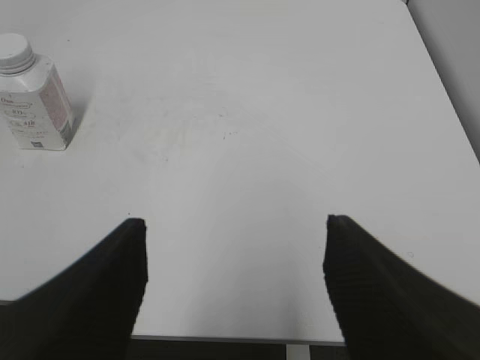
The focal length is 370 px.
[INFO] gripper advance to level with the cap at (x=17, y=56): 10.2 in
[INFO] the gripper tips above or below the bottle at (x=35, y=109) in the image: below
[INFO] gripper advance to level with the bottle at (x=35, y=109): 10.7 in
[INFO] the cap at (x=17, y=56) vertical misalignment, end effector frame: 0.9 in up
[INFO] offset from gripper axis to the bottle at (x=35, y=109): 7.8 in left / 1.1 in down
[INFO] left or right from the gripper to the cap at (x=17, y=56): left
